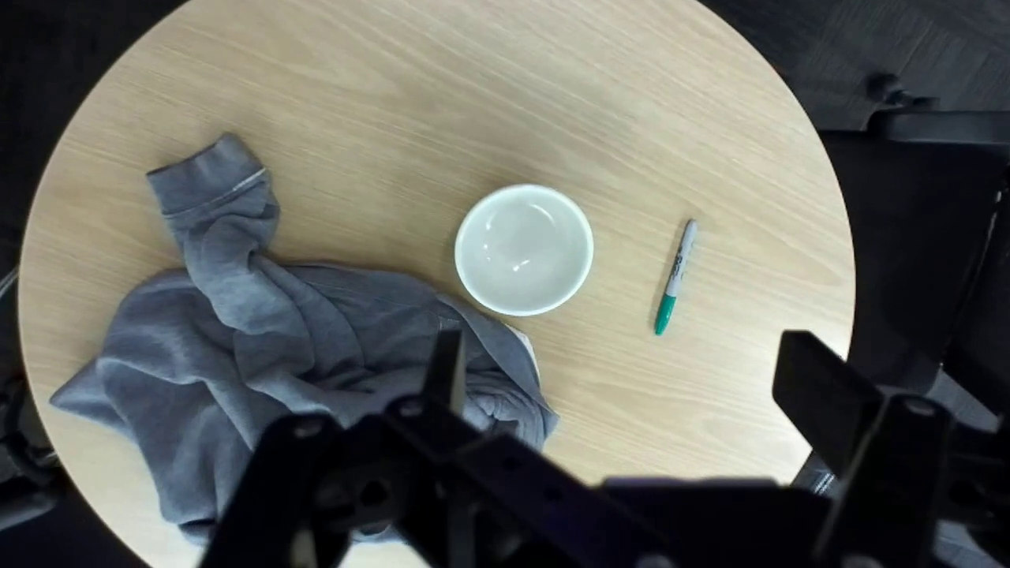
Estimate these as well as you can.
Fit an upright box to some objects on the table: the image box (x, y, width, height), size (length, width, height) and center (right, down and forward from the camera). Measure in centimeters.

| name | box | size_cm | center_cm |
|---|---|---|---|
| white bowl | [454, 185, 139, 131] | [12.6, 12.0, 5.9] | [1.7, -3.7, 56.9] |
| green marker pen | [655, 219, 43, 117] | [12.5, 1.4, 2.1] | [18.1, -0.6, 61.9] |

